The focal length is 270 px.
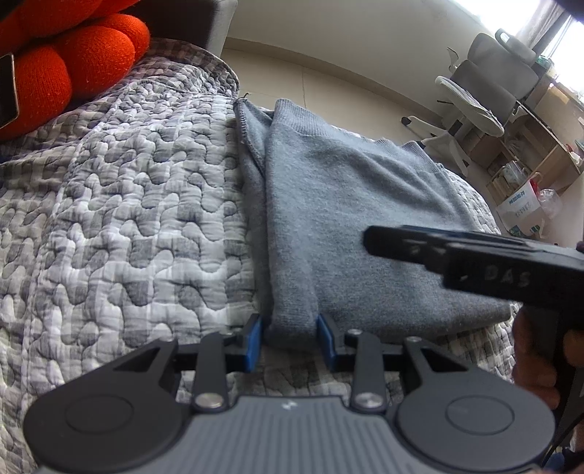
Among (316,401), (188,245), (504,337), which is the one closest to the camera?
(316,401)

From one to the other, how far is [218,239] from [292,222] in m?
0.053

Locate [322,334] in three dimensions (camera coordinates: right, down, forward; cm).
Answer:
(1.7, 3.9, 13.2)

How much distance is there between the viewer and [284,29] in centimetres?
140.9

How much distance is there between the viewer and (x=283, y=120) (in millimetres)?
258

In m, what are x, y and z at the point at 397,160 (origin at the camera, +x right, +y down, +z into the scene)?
(0.127, -0.112, 0.288)

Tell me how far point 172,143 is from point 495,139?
7.963ft

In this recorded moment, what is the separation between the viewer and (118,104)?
0.241 m

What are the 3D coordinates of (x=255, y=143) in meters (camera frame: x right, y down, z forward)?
(-0.030, -0.100, 0.227)

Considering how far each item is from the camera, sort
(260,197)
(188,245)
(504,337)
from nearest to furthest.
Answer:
(188,245) → (260,197) → (504,337)

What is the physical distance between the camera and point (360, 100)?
1558 mm

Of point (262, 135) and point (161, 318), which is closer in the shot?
point (161, 318)

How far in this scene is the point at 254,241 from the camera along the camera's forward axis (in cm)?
19.2

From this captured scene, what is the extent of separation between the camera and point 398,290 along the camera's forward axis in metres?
0.194

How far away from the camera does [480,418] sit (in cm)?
4.5

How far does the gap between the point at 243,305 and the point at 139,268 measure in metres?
0.071

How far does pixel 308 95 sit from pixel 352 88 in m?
0.553

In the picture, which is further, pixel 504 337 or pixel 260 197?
pixel 504 337

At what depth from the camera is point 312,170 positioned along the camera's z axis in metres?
0.241

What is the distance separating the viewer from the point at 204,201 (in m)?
0.199

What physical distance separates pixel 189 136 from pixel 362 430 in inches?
9.98

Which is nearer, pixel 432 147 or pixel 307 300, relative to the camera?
pixel 307 300

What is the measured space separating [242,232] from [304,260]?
53 millimetres
